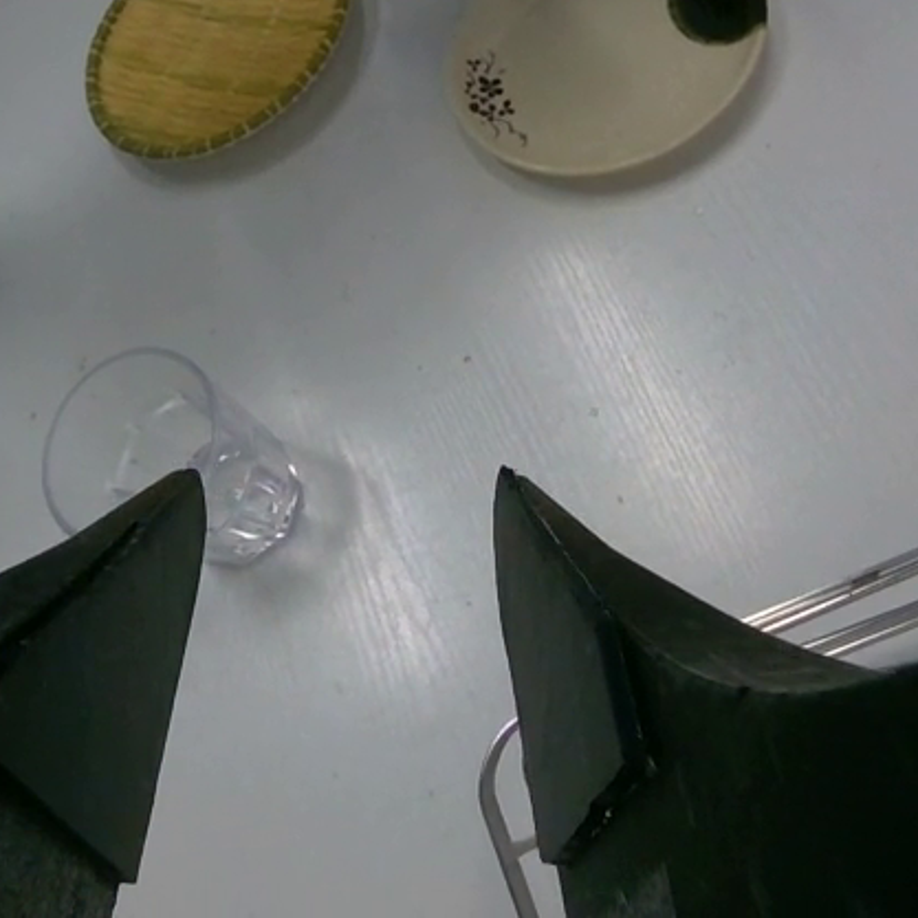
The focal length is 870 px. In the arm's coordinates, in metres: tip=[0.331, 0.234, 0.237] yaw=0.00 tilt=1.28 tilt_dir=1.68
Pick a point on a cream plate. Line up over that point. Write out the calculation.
Cream plate: pixel (615, 36)
Where the gripper would land: (565, 633)
Gap right in the picture ~ 0.049 m
Gap up in the picture ~ 0.285 m
Picture right, in the arm's axes = (cos(yaw), sin(yaw)) = (cos(0.00), sin(0.00)) = (1.000, 0.000)
Picture up, in the arm's axes = (-sin(yaw), cos(yaw)) = (0.000, 1.000)
Move = gap right * picture right + gap up * picture up = 0.049 * (1.000, 0.000) + 0.285 * (0.000, 1.000) = (0.049, 0.285) m
Goal = tip + move = (0.331, 0.234) + (0.049, 0.285) = (0.380, 0.519) m
Length of the move = sqrt(0.049**2 + 0.285**2) = 0.289 m
Lined up already (within 0.02 m)? 0.289 >= 0.02, so no
